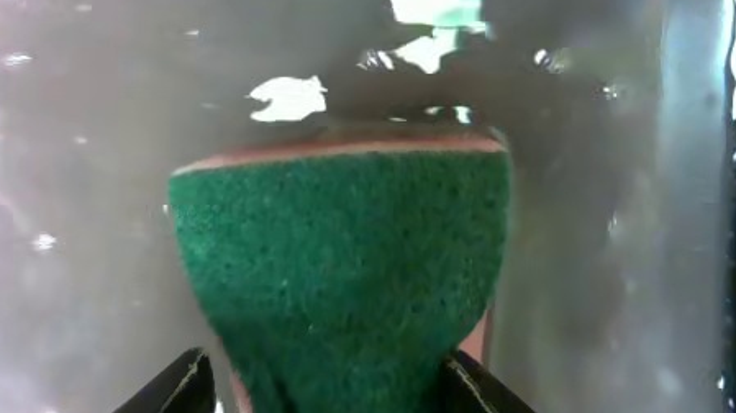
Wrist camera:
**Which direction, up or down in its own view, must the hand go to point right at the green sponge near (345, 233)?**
up

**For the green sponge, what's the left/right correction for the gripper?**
0.003 m right

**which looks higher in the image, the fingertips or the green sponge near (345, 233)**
the green sponge near (345, 233)

